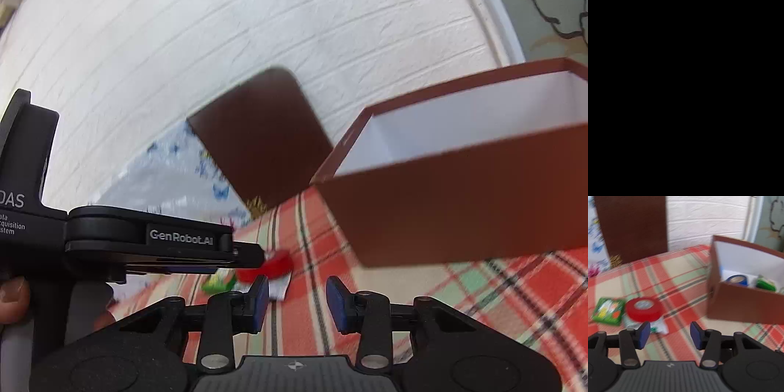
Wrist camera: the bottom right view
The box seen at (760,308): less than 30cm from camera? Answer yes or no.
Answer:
Yes.
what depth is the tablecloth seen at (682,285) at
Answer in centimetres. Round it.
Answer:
Approximately 32cm.
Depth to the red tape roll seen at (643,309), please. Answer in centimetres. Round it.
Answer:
Approximately 23cm.
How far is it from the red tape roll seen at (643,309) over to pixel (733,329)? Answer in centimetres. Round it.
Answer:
Approximately 18cm.
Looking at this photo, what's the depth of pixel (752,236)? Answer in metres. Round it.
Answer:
Approximately 0.63m.
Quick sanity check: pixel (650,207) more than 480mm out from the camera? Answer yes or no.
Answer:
No.
